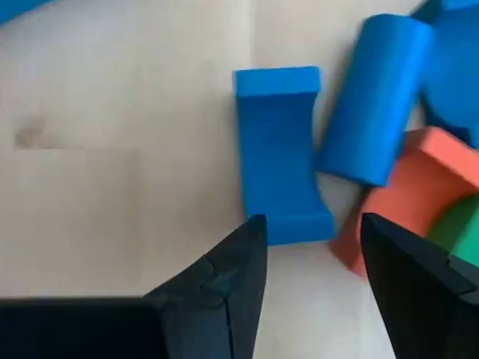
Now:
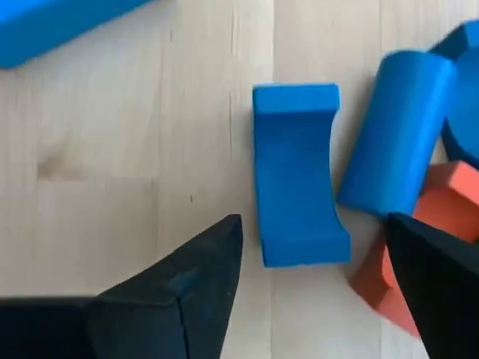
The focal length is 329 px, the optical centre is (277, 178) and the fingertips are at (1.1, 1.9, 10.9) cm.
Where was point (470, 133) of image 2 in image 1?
[446, 98]
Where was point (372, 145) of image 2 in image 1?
[350, 110]
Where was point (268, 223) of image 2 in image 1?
[253, 198]
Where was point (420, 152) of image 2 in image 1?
[396, 119]
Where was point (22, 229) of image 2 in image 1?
[3, 200]
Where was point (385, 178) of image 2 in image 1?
[362, 144]
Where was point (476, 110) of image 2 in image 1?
[453, 76]
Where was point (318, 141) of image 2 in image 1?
[299, 122]
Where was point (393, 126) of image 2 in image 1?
[370, 91]
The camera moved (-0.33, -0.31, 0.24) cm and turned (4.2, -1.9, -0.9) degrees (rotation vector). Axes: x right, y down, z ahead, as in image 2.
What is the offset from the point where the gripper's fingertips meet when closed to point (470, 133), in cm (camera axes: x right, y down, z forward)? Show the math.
Same point in image 1: (446, 98)
Lens distortion: small, but there's too little parallax to triangulate reliably
Depth ≈ 13.4 cm
Right of the camera = (x − centre x) × depth / focal length = (470 − 277) × 13.4 / 329 = 7.9 cm
Down from the camera = (y − centre y) × depth / focal length = (133 − 178) × 13.4 / 329 = -1.8 cm
Offset = (right, down, depth) − fingertips = (7.9, -1.8, 13.4) − (1.1, 1.9, 10.9) = (6.8, -3.7, 2.5) cm
Between the fingers? no
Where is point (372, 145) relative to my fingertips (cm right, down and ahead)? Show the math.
Same point in image 1: (350, 110)
Lens distortion: small
Corrected for the turn = (350, 110) rotated by (-4.2, 1.9, 0.9) degrees = (361, 136)
Shift in x = 361 − 372 = -11 px
Pixels from centre = 361 − 277 = 84 px
Depth = (focal length × move right − pixels from centre × move ahead) / shift = (329 × (-0.33) − 84 × 0.24) / (-11) = (-108.57 − 20.16) / (-11) = -128.73 / (-11) = 11.7 cm
Right of the camera = (x − centre x) × depth / focal length = (372 − 277) × 11.7 / 329 = 3.4 cm
Down from the camera = (y − centre y) × depth / focal length = (145 − 178) × 11.7 / 329 = -1.2 cm
Offset = (right, down, depth) − fingertips = (3.4, -1.2, 11.7) − (1.1, 1.9, 10.9) = (2.3, -3.1, 0.8) cm
Between the fingers? no
